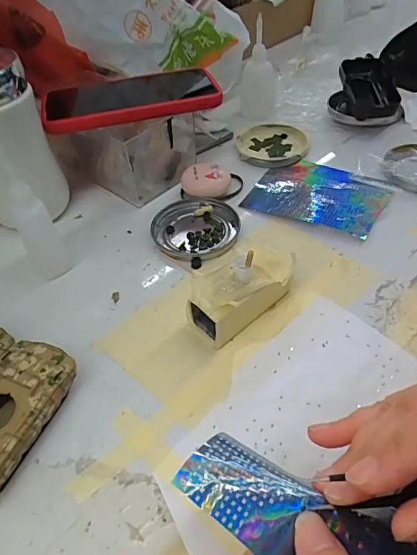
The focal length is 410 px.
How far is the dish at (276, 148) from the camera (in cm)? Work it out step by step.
Opposite edges: (235, 145), (309, 145)
Actual size ≈ 8.3 cm
Apparent size = 309 - 235 = 74 px
Distance from the camera = focal length · actual size / apparent size = 410 · 8.3 / 74 = 46.0 cm
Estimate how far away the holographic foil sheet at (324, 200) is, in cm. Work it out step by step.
Opposite edges: (258, 180), (381, 212)
Actual size ≈ 12.5 cm
Apparent size = √((381 - 258)² + (212 - 180)²) = 127 px
Distance from the camera = focal length · actual size / apparent size = 410 · 12.5 / 127 = 40.4 cm
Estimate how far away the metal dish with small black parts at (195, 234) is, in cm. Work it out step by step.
Opposite edges: (150, 230), (240, 230)
Actual size ≈ 8.2 cm
Apparent size = 240 - 150 = 90 px
Distance from the camera = focal length · actual size / apparent size = 410 · 8.2 / 90 = 37.4 cm
